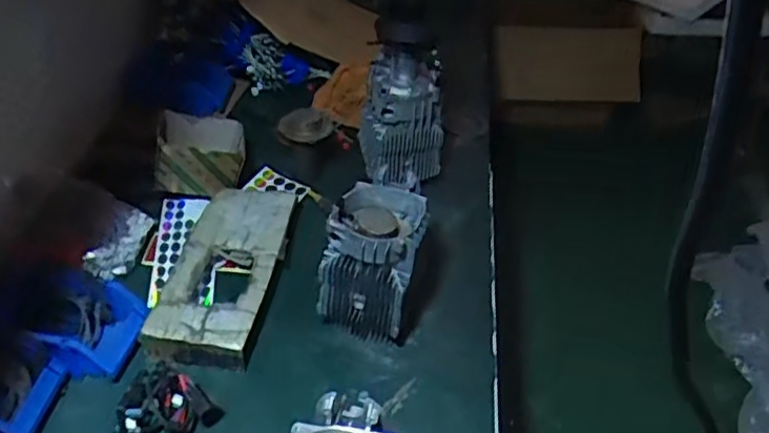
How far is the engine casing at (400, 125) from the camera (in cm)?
113.3
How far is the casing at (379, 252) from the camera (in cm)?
91.8
